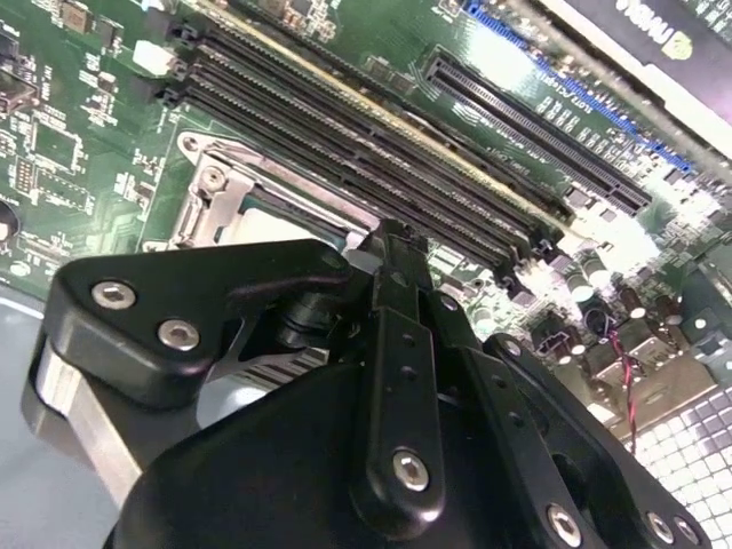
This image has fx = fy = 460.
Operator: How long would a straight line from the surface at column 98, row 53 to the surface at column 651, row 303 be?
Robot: 23.0cm
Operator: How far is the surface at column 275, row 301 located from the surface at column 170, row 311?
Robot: 3.4cm
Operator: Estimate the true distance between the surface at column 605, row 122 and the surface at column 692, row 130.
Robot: 7.4cm
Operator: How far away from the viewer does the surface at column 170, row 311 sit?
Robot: 7.2cm
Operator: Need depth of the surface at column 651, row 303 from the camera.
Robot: 19.1cm
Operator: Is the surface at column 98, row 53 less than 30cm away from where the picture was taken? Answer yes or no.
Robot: yes
